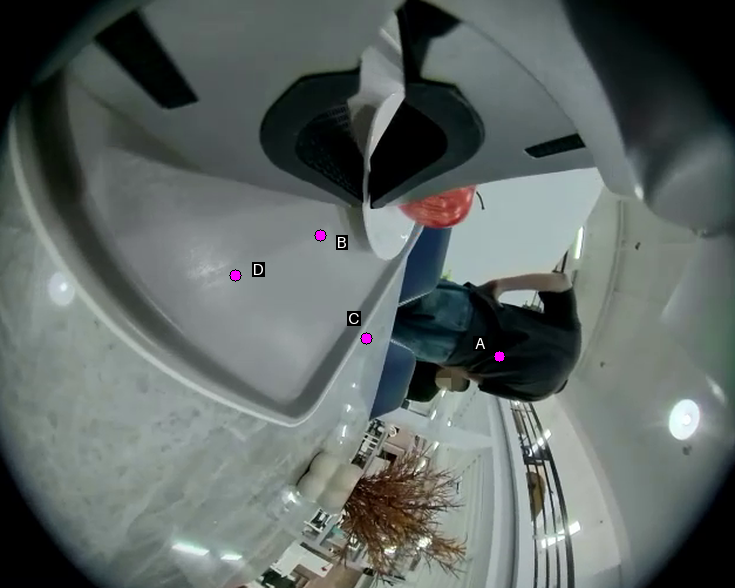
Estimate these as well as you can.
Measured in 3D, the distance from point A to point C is 597 millimeters.
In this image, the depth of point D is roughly 69 millimeters.
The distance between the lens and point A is 565 millimeters.
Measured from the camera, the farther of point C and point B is point C.
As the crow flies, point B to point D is 63 millimeters.
